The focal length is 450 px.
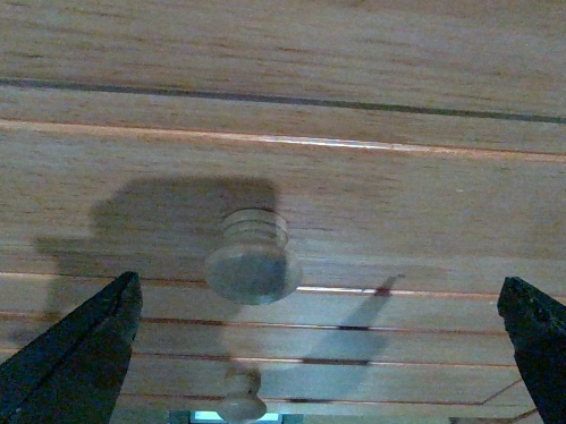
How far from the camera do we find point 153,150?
0.09 m

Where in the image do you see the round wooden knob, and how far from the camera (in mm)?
[251,259], 98 mm

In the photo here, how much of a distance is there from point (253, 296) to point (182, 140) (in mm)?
41

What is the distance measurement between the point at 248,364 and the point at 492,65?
159 millimetres

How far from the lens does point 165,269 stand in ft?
0.42

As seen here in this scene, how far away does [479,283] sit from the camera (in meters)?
0.14

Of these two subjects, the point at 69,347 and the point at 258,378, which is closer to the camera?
the point at 69,347

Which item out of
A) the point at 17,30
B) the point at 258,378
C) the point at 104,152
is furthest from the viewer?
the point at 258,378

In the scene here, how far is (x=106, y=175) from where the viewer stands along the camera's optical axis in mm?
96

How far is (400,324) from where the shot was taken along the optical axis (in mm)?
166

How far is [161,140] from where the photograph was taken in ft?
0.29

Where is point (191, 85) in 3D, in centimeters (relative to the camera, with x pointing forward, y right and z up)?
(7.9, -1.6, 2.2)

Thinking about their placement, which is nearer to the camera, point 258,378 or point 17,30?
point 17,30

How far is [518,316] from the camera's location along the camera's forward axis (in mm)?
98

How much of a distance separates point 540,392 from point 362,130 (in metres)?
0.06

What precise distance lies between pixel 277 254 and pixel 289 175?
0.057 feet

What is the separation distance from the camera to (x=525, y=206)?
0.11 m

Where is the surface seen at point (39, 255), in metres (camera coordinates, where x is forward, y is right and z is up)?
(0.122, -0.066, -0.012)
